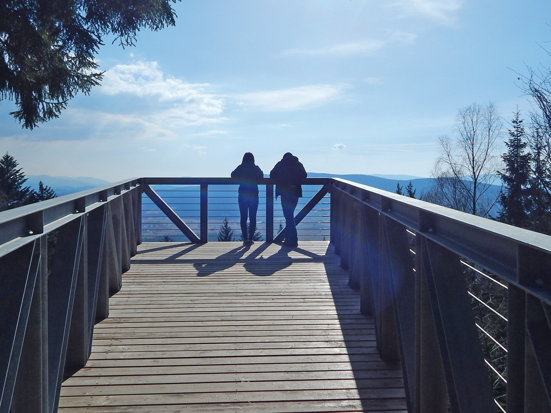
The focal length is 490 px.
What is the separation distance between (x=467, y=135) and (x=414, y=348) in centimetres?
3422

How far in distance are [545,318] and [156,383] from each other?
102 inches

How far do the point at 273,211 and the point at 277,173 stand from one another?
74 cm

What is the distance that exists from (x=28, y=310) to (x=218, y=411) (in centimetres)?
143

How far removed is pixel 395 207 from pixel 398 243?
0.25m

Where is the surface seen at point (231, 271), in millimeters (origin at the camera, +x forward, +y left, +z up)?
(6419, 576, -850)

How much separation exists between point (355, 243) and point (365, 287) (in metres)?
0.74

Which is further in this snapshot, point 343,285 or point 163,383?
point 343,285

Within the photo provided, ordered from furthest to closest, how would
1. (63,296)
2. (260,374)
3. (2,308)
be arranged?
(260,374) > (63,296) > (2,308)

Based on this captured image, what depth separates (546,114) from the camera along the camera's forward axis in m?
21.1

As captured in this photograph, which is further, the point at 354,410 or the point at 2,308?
the point at 354,410

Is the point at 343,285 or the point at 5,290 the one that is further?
the point at 343,285

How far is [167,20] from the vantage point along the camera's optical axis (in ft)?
30.3

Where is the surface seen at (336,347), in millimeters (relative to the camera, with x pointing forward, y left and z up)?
(3939, -481, -1120)

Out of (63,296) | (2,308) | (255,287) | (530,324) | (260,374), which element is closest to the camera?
(530,324)

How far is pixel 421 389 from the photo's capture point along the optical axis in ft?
8.58

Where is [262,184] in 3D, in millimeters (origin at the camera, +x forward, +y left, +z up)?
(9084, 241, 396)

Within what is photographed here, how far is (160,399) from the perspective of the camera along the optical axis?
10.2ft

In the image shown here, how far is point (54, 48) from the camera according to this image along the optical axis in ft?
27.7

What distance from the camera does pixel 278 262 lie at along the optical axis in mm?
7047

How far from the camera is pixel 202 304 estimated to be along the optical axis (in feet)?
16.3

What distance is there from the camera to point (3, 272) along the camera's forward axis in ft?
6.59

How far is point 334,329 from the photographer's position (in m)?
4.31
